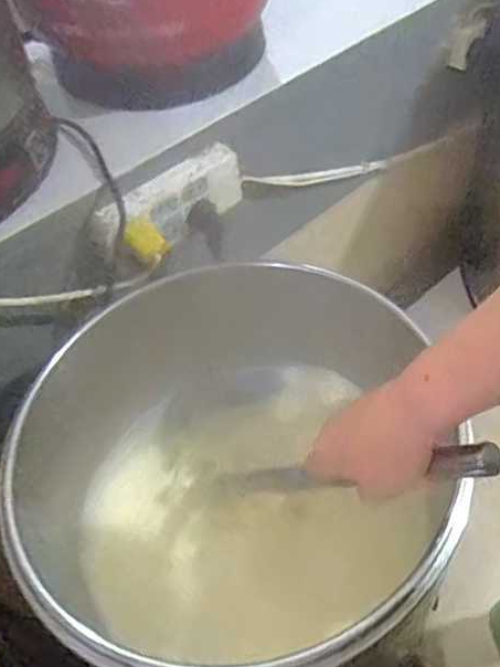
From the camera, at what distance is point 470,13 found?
87.8 cm

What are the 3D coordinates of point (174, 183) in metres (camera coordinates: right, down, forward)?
(-0.079, -0.159, 0.684)

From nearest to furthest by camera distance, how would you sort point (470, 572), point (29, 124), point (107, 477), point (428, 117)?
point (29, 124)
point (107, 477)
point (470, 572)
point (428, 117)

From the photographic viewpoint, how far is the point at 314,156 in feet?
3.283

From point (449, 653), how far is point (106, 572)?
18.64 inches

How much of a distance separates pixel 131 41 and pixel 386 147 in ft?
1.698

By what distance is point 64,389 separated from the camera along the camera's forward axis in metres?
0.755

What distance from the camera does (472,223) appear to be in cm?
111.0

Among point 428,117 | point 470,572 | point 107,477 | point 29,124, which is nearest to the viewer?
point 29,124

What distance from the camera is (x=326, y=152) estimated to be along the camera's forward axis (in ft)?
3.297

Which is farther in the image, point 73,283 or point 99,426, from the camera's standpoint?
point 99,426

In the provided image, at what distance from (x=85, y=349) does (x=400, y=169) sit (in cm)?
59.7

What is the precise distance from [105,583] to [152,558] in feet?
0.169

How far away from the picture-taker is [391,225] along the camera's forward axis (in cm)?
107.5

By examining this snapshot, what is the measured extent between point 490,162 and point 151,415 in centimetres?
71.8

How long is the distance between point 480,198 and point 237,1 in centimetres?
60.2

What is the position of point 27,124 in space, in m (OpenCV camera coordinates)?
(-0.214, -0.203, 0.630)

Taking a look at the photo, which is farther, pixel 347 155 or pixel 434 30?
pixel 347 155

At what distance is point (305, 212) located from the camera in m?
1.079

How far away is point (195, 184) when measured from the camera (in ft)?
2.304

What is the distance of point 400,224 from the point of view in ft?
3.550

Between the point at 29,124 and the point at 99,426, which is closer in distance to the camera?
the point at 29,124

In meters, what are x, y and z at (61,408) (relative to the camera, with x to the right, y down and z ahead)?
(-0.211, 0.083, 0.754)
